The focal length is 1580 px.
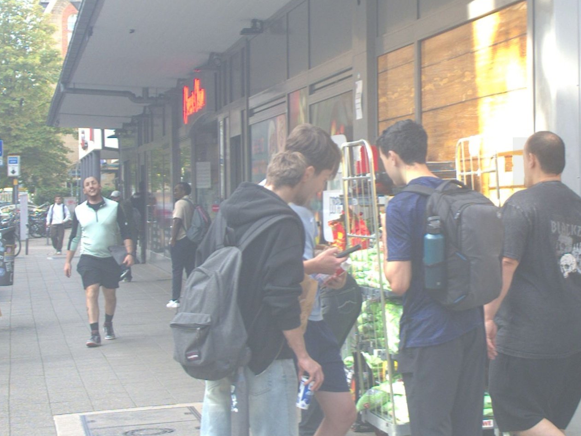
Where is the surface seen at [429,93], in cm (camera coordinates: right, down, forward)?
(95, -85, 1087)

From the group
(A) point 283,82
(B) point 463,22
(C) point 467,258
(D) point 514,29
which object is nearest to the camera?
(C) point 467,258

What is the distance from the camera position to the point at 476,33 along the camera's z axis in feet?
32.6

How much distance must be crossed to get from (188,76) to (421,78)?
14.6m

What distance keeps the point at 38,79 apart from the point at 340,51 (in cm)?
6497

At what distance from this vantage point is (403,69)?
1169cm

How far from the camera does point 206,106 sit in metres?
24.1

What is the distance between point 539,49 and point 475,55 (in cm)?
125

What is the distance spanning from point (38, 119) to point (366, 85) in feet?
217

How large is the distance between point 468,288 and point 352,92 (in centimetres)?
769

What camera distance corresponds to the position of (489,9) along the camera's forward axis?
949cm

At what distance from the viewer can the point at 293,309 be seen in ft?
19.9

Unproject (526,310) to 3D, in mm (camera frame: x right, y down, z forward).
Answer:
(1006, 390, 6744)

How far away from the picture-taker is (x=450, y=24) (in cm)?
1050

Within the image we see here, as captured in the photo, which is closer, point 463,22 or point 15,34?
point 463,22

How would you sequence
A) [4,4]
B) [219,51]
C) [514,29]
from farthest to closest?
[4,4], [219,51], [514,29]

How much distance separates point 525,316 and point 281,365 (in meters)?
1.20

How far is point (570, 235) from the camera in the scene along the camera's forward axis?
670 centimetres

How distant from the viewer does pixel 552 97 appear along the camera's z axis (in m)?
8.43

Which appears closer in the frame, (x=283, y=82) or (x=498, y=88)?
(x=498, y=88)

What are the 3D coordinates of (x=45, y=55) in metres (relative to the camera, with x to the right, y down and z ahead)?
(-12.02, -7.93, 77.16)

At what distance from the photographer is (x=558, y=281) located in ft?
21.9

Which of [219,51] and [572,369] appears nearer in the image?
[572,369]
